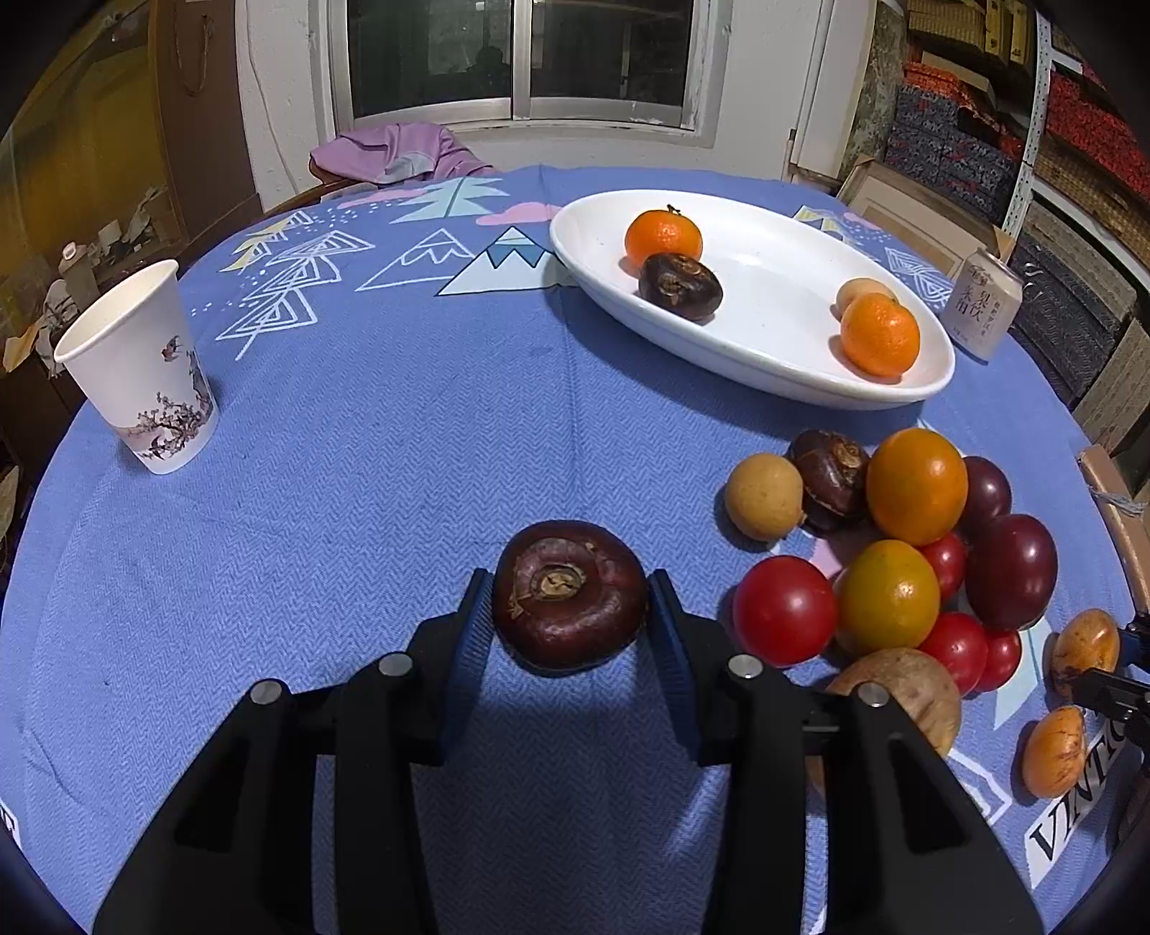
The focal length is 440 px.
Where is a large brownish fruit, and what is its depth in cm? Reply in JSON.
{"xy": [568, 595], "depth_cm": 10.7}
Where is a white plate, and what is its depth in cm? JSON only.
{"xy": [773, 336], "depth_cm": 21.3}
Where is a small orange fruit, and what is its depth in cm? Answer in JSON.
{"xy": [880, 332], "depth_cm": 17.3}
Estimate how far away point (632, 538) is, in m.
0.140
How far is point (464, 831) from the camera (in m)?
0.083
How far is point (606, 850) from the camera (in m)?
0.081
